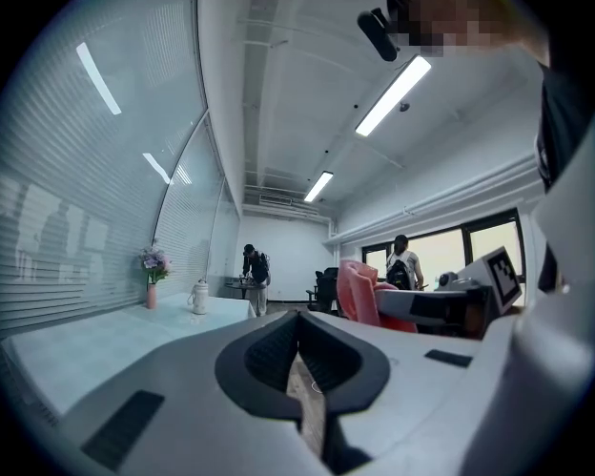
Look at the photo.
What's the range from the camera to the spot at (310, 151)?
269 cm
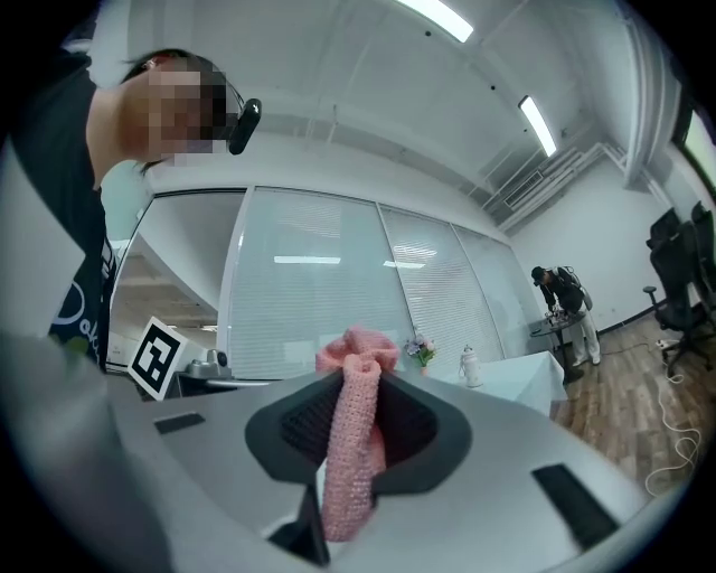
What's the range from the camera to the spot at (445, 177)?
247 cm
